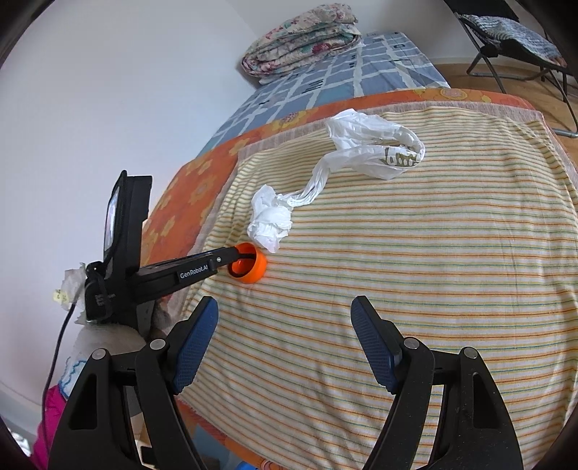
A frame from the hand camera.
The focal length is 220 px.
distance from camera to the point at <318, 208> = 268 millimetres
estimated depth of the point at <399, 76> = 421 millimetres
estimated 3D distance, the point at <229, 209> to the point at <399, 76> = 569 millimetres
